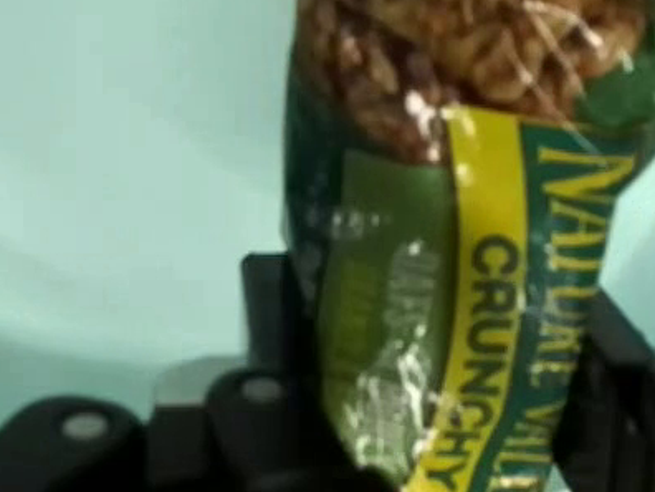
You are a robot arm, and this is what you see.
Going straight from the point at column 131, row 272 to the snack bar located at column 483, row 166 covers 0.120m.
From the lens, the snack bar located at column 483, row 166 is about 0.130m away.
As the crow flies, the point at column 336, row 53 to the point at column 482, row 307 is 0.033m.
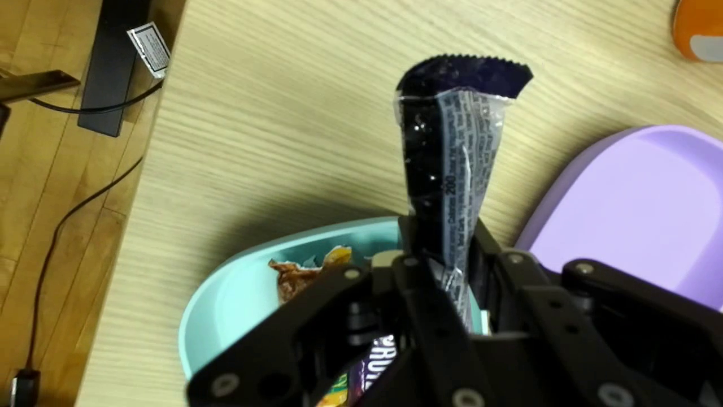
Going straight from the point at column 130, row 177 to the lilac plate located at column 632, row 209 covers 0.952m.
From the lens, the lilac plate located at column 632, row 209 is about 0.296m away.
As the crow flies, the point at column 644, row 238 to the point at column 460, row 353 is 0.297m.
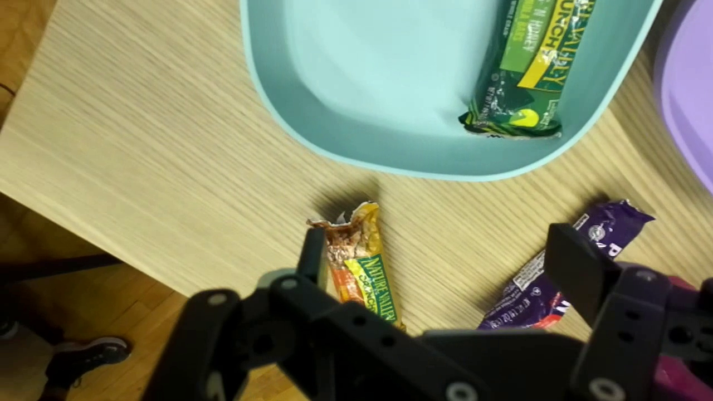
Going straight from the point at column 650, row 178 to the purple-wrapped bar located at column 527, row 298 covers 0.110m.
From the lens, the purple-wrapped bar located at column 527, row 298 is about 0.286m away.
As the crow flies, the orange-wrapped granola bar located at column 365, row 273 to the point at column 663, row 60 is 0.200m.
